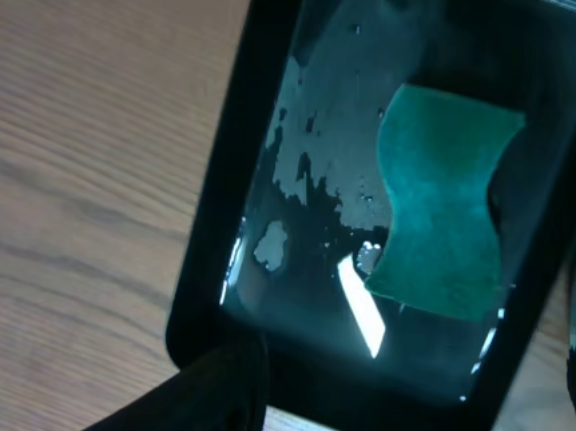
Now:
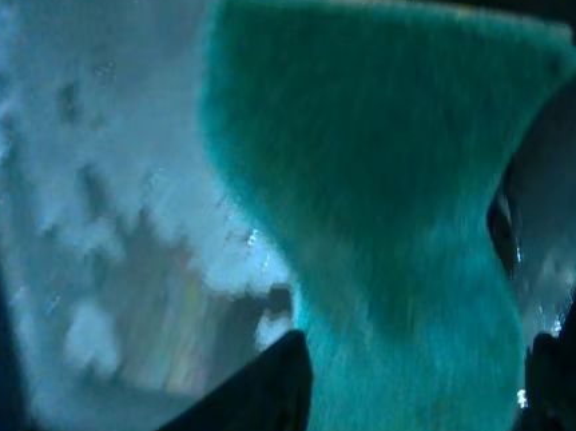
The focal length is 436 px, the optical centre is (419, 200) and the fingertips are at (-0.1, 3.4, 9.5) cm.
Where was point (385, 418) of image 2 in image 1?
[427, 281]
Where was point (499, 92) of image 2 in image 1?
[492, 136]
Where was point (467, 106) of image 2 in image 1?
[480, 137]
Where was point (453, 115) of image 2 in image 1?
[475, 140]
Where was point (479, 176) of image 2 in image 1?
[483, 167]
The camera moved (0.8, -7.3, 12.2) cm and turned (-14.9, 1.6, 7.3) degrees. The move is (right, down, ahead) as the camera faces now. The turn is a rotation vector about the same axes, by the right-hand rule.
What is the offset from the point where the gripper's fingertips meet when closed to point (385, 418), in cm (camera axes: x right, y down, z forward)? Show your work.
Match in image 1: (427, 281)
Lens distortion: small
Corrected for the turn = (427, 281) rotated by (14.9, -1.6, -7.3) degrees = (418, 166)
Disparity in y = 166 − 418 = -252 px
Pixels from centre = 166 − 200 = -34 px
Depth = (focal length × move down − pixels from centre × move ahead) ÷ disparity = (436 × (-7.3) − (-34) × 12.2) ÷ (-252) = (-3182.8 − (-414.8)) ÷ (-252) = -2768 ÷ (-252) = 11.0 cm
Right of the camera = (x − centre x) × depth ÷ focal length = (385 − 419) × 11.0 ÷ 436 = -0.9 cm
Down from the camera = (y − centre y) × depth ÷ focal length = (418 − 200) × 11.0 ÷ 436 = 5.5 cm
From the fingertips = (right, down, depth) − fingertips = (-0.9, 5.5, 11.0) − (-0.1, 3.4, 9.5) = (-0.8, 2.1, 1.5) cm
Would closing now pinch that exact spot? no
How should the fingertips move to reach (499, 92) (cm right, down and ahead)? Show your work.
Match in image 1: (492, 136)
Lens distortion: small
Corrected for the turn = (492, 136) rotated by (14.9, -1.6, -7.3) degrees = (468, 5)
Disparity in y = 5 − 92 = -87 px
Pixels from centre = 5 − 200 = -195 px
Depth = (focal length × move down − pixels from centre × move ahead) ÷ disparity = (436 × (-7.3) − (-195) × 12.2) ÷ (-87) = (-3182.8 − (-2379)) ÷ (-87) = -803.8 ÷ (-87) = 9.2 cm
Right of the camera = (x − centre x) × depth ÷ focal length = (499 − 419) × 9.2 ÷ 436 = 1.7 cm
Down from the camera = (y − centre y) × depth ÷ focal length = (92 − 200) × 9.2 ÷ 436 = -2.3 cm
From the fingertips = (right, down, depth) − fingertips = (1.7, -2.3, 9.2) − (-0.1, 3.4, 9.5) = (1.8, -5.7, -0.3) cm
Would closing now pinch that exact spot? no
